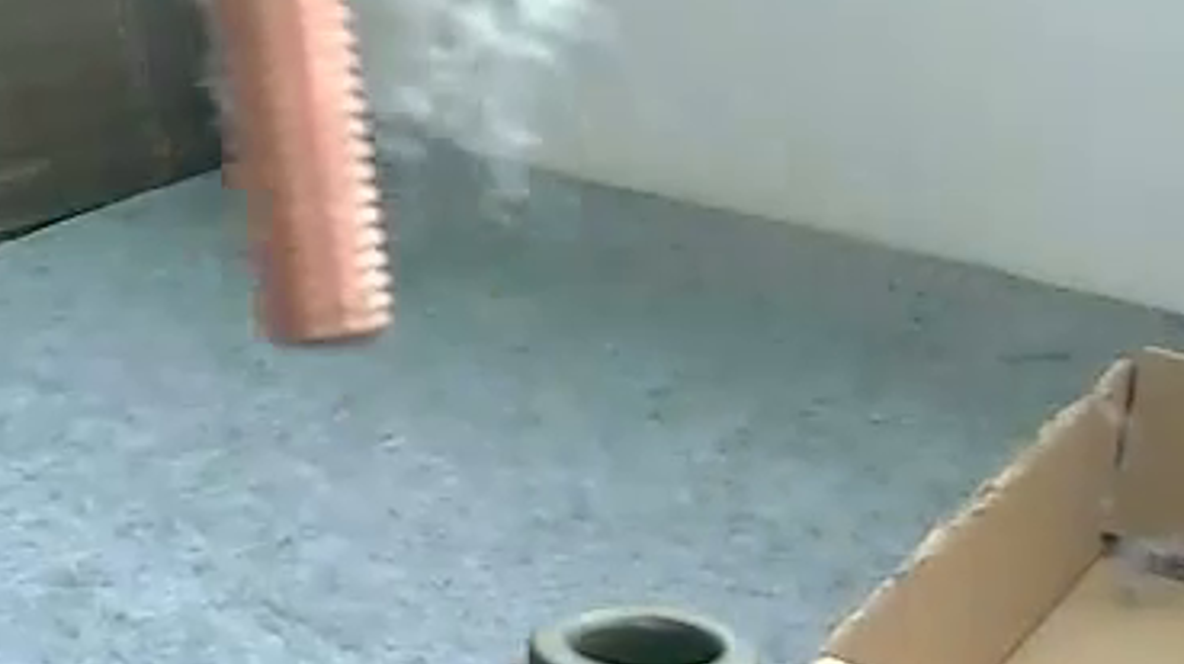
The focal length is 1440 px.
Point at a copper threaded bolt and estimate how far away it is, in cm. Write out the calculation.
Location: (293, 123)
Endpoints: (215, 69), (355, 52)
Span in pixels = sqrt((355 - 215)^2 + (69 - 52)^2) = 141 px
Actual span ≈ 1.0 cm
Distance = focal length * actual span / span in pixels = 1440 * 1.0 / 141 = 10.2 cm
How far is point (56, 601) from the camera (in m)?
0.397
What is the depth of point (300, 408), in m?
0.489
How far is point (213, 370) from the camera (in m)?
0.520
